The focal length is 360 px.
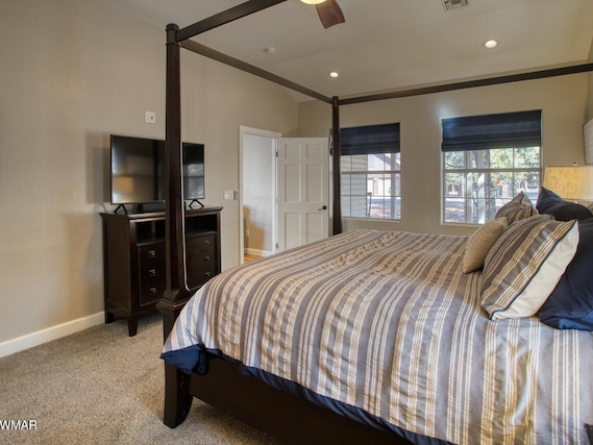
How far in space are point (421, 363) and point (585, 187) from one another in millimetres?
2529

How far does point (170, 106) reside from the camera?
5.90ft

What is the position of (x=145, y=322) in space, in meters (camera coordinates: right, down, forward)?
(-1.36, 0.90, 3.19)

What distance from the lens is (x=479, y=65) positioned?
424 cm

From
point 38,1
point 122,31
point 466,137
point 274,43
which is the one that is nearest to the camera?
point 38,1

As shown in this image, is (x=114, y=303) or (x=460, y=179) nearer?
(x=114, y=303)

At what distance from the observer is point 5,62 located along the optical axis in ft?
8.00

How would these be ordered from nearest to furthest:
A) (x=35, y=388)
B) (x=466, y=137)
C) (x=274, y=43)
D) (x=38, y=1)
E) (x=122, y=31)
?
(x=35, y=388) < (x=38, y=1) < (x=122, y=31) < (x=274, y=43) < (x=466, y=137)

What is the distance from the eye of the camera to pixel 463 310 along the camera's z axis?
123cm

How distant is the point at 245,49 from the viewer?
406 centimetres

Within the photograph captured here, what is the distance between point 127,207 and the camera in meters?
3.26

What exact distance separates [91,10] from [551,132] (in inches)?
188

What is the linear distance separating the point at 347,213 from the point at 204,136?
101 inches

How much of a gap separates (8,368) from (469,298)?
2.83 m

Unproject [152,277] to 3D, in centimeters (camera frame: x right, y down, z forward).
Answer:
(-123, 47, 304)

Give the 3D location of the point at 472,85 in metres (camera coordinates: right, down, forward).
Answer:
(1.34, -1.04, 2.77)

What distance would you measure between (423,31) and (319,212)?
2510mm

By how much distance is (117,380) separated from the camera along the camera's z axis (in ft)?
7.25

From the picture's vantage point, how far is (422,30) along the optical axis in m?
3.71

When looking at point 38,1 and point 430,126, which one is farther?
point 430,126

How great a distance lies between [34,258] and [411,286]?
2.71 m

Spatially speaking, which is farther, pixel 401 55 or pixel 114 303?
pixel 401 55

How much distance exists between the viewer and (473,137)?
4.58 metres
